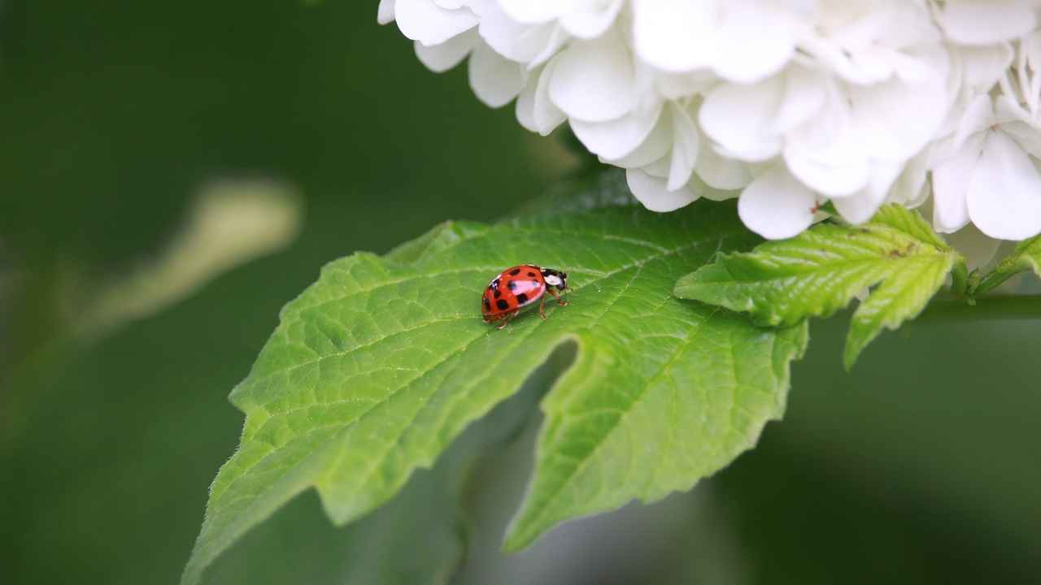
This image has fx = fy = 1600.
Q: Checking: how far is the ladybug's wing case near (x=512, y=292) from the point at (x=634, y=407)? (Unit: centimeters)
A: 1.7 centimeters
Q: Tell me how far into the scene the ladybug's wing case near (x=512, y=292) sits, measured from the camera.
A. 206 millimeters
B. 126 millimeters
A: B. 126 millimeters
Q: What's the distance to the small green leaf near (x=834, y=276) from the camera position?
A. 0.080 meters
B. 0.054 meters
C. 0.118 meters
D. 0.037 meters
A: C. 0.118 meters
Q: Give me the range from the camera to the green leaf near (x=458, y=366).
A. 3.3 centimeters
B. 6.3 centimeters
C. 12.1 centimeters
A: C. 12.1 centimeters
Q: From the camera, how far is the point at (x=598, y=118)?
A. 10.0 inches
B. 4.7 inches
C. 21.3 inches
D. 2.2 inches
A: B. 4.7 inches
